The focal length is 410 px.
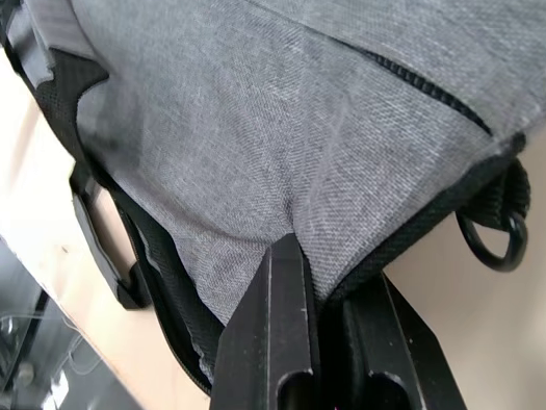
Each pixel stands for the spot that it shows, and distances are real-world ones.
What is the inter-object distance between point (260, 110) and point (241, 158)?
15 mm

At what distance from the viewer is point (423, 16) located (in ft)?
0.233

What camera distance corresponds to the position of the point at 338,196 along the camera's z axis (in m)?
0.070

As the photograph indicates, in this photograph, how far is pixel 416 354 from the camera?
60mm

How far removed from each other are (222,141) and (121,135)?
0.079 metres

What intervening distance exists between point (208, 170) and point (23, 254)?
27.9 centimetres

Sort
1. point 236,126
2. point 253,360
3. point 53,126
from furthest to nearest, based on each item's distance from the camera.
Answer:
point 53,126, point 236,126, point 253,360

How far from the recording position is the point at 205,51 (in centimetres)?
13.4

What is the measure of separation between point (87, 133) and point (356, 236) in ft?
0.601

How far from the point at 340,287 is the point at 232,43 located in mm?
87

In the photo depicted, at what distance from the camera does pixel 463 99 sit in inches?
2.38

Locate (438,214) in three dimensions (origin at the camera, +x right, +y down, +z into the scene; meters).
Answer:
(0.025, 0.002, 0.061)

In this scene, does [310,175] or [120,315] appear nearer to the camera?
[310,175]

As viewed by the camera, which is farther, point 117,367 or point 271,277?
point 117,367

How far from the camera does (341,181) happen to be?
2.77 inches

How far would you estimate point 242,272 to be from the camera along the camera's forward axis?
10.7 cm

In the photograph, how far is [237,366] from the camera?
6.0 centimetres

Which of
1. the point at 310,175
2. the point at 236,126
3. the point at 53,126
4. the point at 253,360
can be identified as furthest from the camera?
the point at 53,126

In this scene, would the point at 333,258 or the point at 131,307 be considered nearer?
the point at 333,258

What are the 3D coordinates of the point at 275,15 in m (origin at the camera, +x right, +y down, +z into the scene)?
(0.001, -0.051, 0.111)

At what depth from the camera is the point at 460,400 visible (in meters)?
0.057

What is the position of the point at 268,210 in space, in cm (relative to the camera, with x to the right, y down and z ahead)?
(-0.1, 0.2, 10.7)
